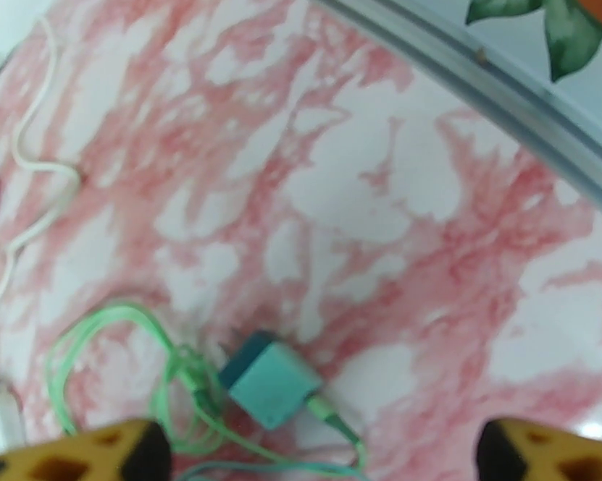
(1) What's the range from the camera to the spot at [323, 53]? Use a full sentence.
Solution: The image puts the spot at [323, 53] at a depth of 30.9 cm.
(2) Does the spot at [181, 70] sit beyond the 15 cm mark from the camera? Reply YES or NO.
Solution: YES
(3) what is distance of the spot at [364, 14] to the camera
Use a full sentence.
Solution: The camera sees the spot at [364, 14] at a depth of 34.6 cm.
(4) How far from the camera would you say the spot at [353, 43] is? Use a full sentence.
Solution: As far as I can tell, the spot at [353, 43] is 30.4 cm from the camera.
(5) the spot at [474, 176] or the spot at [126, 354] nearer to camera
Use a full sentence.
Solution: The spot at [474, 176] and the spot at [126, 354] differ in depth, and the closer of them is the spot at [474, 176].
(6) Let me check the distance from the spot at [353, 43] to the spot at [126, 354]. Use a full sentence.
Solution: A straight line from the spot at [353, 43] to the spot at [126, 354] would be 26.2 cm long.
